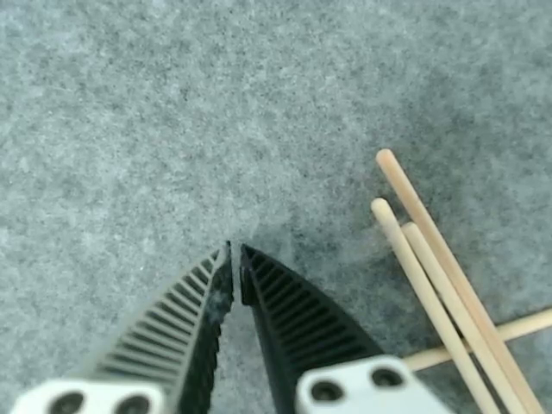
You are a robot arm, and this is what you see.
(1) If I'm looking through this camera, how far away is point (295, 134)? Answer in cm.
Solution: Approximately 13.4 centimetres.
(2) the depth at point (407, 111)? Answer in cm.
Solution: Roughly 13.7 centimetres.
(3) does point (89, 116) sit closer to the lens than point (301, 304) does
Yes or no?
Solution: No
